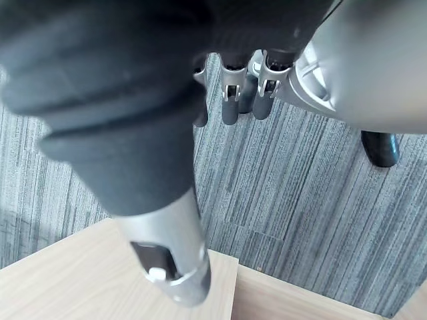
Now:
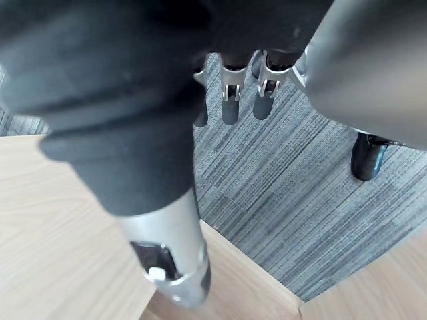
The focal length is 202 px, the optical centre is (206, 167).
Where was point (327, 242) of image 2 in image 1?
[383, 243]
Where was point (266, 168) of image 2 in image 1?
[284, 189]
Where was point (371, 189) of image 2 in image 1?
[401, 172]
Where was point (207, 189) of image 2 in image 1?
[234, 232]
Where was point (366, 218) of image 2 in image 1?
[411, 203]
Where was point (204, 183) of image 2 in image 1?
[230, 226]
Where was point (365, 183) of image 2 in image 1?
[392, 168]
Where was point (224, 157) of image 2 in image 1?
[239, 194]
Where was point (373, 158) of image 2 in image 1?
[387, 142]
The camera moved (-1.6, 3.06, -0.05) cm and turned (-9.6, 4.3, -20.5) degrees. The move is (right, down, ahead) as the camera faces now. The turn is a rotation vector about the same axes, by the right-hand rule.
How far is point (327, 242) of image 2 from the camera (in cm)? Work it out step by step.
Match in image 1: (383, 243)
Lens distortion: small
With the camera's turn undone = (383, 243) rotated by (9.6, -4.3, 20.5) degrees = (321, 251)
Shift in y = 251 - 242 = 9 px, too small to triangulate
Estimated depth ≈ 59.3 cm
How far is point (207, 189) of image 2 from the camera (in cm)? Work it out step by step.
Match in image 1: (234, 232)
Lens distortion: small
With the camera's turn undone = (234, 232) rotated by (9.6, -4.3, 20.5) degrees = (201, 199)
Shift in y = 199 - 189 = 10 px
Pixels from centre = 199 - 167 = 32 px
Depth = (focal length * move down - pixels from centre * move ahead) / shift = (202 * 3.06 - 32 * (-0.05)) / 10 = (618.12 - (-1.6)) / 10 = 619.72 / 10 = 62.0 cm
